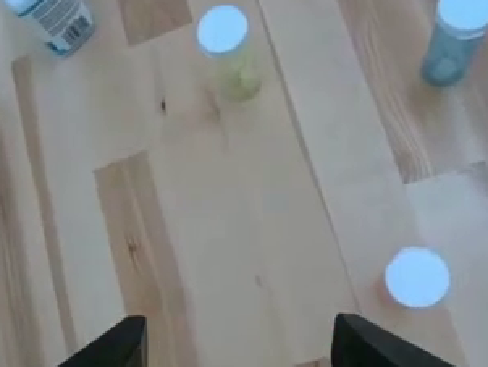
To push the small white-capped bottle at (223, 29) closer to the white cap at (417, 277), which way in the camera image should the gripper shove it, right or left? Right.
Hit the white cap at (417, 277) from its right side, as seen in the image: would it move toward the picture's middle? Yes.
